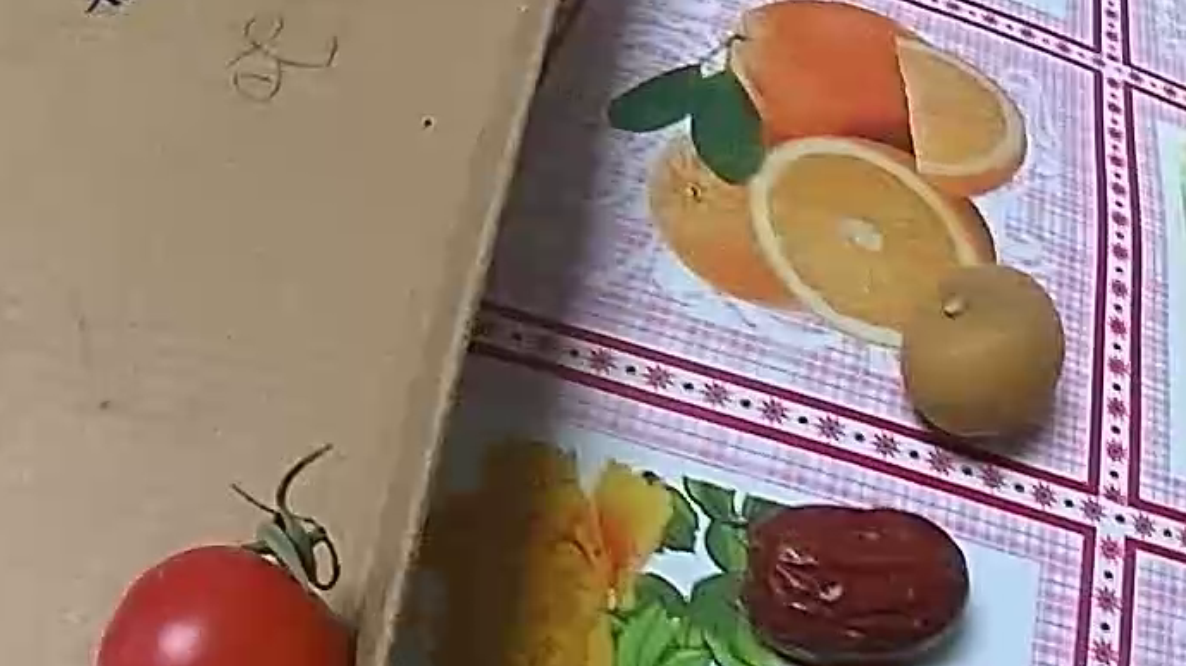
**Hooking the red date at pixel 852,591 and towing it leftward across the picture would take it which way, away from the centre or toward the centre?**
toward the centre

**From the point of view of a person staring straight into this camera, is the red date at pixel 852,591 toward their right or left?**
left

**If every pixel's y were replaced by height minus y, which side would the brown round fruit at pixel 987,355 land on, left or right?**
right

**Which side edge, right or left, could the brown round fruit at pixel 987,355 reach only after the longer sideways trip?**
left

